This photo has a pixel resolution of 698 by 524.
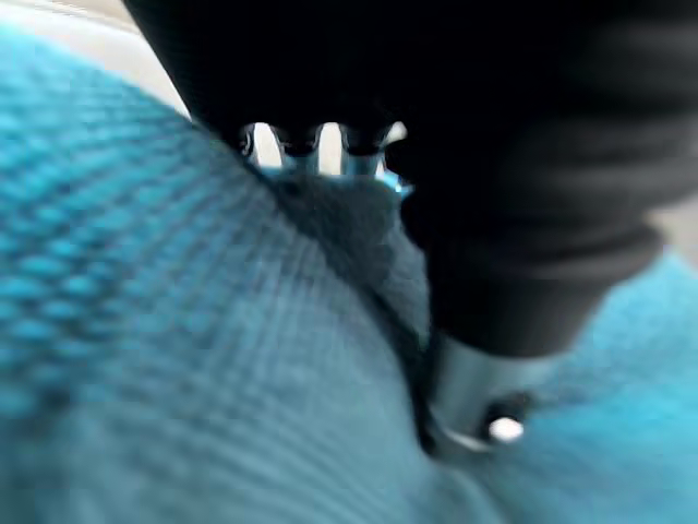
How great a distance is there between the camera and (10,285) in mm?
35

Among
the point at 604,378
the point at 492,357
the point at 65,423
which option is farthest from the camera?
the point at 604,378

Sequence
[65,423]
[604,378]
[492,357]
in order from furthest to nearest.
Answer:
[604,378] > [492,357] > [65,423]

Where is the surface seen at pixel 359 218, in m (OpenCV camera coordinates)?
(0.001, -0.022, 0.121)

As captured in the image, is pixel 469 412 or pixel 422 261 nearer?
pixel 469 412

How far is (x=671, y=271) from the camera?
0.118 meters

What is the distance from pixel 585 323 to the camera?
0.207ft

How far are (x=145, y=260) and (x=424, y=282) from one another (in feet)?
0.287

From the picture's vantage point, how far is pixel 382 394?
7.4 centimetres

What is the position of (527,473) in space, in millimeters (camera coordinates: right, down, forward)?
(47, 53, 95)

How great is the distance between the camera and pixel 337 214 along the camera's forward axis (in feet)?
0.379

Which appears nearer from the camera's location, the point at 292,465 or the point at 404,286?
the point at 292,465

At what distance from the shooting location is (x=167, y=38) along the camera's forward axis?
0.074 metres

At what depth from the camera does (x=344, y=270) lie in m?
0.095

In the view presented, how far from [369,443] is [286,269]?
0.119 ft

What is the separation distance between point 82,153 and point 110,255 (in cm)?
1.4

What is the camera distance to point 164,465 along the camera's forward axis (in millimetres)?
36

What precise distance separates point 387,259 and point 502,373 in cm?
5.8

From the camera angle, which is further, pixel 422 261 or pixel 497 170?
pixel 422 261

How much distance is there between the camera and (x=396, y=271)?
0.118 m

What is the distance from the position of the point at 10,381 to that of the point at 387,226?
0.109 m

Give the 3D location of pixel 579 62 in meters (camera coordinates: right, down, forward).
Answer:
(0.023, -0.022, 0.034)

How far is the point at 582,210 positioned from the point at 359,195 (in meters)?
0.087
